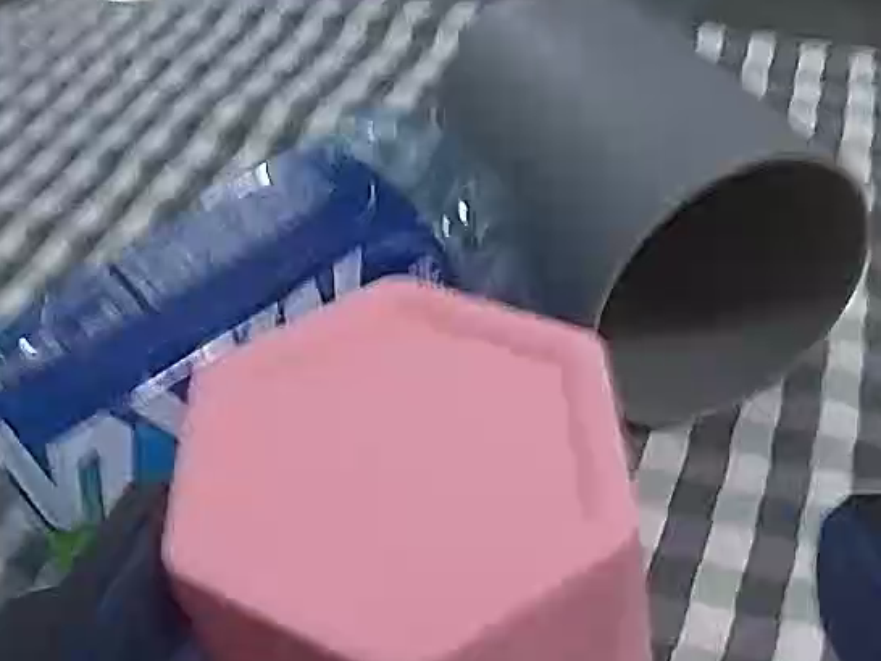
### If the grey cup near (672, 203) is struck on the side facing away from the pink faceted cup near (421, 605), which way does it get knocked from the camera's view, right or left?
left

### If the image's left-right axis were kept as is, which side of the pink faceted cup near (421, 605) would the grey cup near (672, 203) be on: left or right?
right

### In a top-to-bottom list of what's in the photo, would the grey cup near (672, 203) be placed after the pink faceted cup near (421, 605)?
no

